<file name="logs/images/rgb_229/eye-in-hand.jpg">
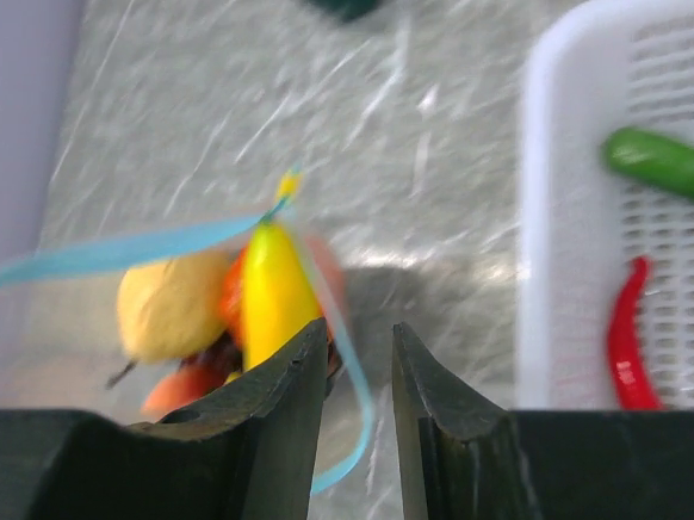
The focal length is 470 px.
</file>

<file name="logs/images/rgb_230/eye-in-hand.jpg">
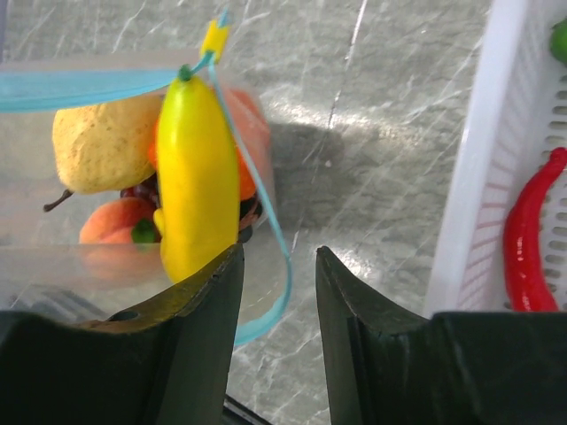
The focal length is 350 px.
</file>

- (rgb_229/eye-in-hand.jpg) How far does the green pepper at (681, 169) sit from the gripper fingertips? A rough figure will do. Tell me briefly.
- 9 in in a straight line.
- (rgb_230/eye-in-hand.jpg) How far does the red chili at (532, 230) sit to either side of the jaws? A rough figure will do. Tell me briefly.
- Something like 6 in to the right.
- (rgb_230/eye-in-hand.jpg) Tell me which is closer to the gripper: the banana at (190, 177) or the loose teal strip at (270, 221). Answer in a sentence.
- The banana is nearer.
